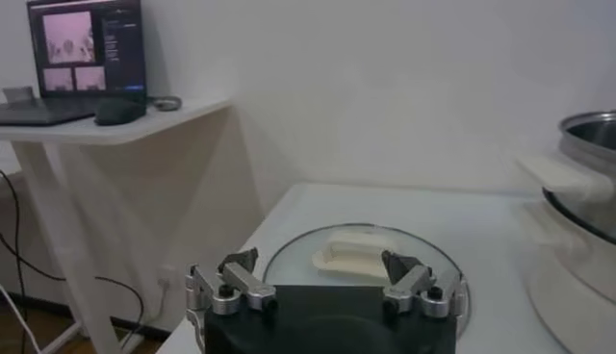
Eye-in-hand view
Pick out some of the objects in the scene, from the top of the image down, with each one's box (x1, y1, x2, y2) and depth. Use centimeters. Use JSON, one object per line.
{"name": "black laptop", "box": [0, 0, 146, 126], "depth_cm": 78.2}
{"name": "black computer mouse", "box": [94, 98, 146, 126], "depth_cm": 53.9}
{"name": "white standing desk", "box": [0, 98, 230, 354], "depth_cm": 88.7}
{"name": "white cooking pot", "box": [523, 203, 616, 354], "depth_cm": 29.8}
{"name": "glass pot lid", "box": [263, 223, 472, 338], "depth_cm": 49.0}

